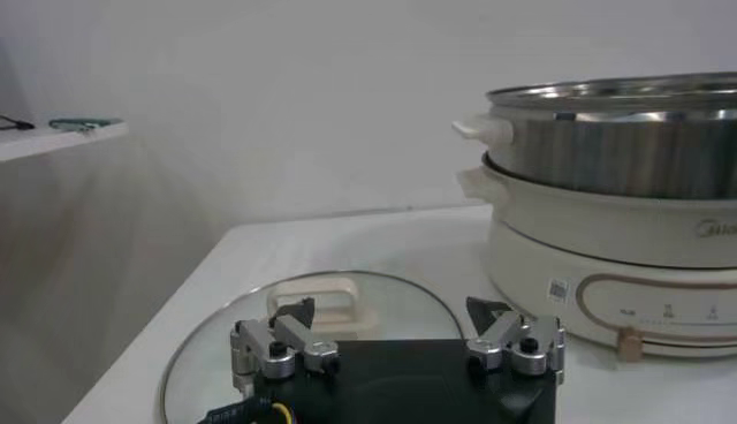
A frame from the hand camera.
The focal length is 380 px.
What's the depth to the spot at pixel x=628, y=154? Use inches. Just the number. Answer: 11
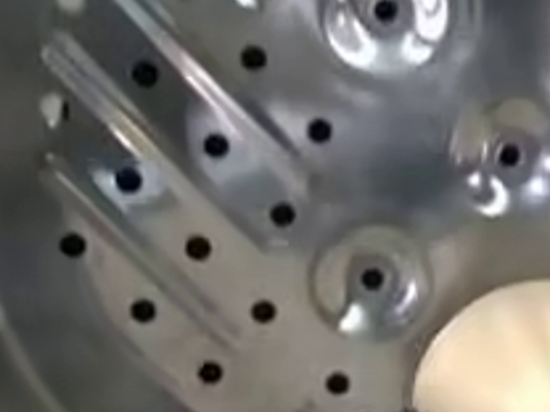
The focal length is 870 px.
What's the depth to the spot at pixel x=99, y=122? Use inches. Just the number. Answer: 10
